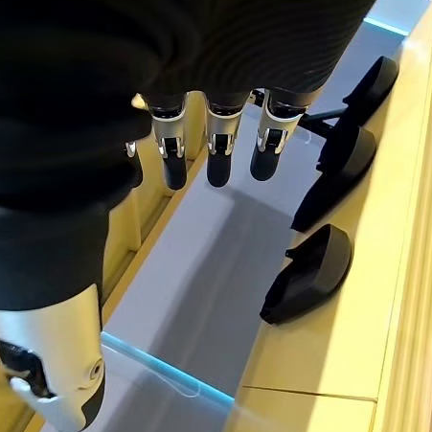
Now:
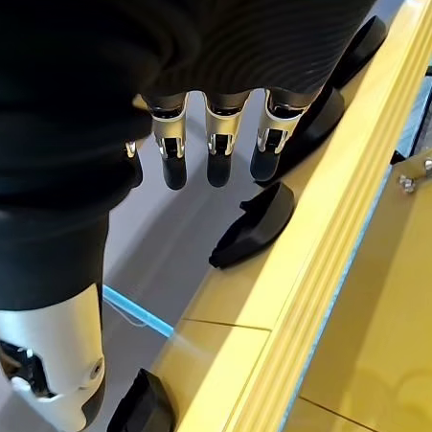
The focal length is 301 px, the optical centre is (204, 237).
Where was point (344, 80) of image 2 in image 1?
[366, 119]
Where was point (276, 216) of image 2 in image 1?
[335, 262]
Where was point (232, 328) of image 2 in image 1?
[315, 397]
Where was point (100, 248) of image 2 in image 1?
on the gripper
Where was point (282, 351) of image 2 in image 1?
[395, 424]
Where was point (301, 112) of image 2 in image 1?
on the gripper
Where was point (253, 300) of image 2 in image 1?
[334, 361]
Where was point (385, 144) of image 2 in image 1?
out of view
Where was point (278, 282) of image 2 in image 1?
[362, 337]
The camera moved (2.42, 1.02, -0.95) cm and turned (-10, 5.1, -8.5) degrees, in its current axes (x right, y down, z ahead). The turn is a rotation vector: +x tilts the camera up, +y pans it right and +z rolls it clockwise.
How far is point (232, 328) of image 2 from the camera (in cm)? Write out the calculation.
Match in image 1: (315, 397)
Lens distortion: small
Without the rotation = (315, 397) rotated by (10, -5.1, 8.5) degrees = (260, 343)
Parallax in x = 260 - 232 = 28 px
Pixels from centre = 260 - 204 = 56 px
Depth = (focal length * move right - pixels from centre * move ahead) / parallax = (301 * 2.42 - 56 * (-0.95)) / 28 = (728.42 - (-53.2)) / 28 = 781.62 / 28 = 27.9 cm
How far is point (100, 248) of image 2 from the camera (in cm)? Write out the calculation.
Match in image 1: it moves with the camera, so can't triangulate
Depth by eye: about 7.8 cm
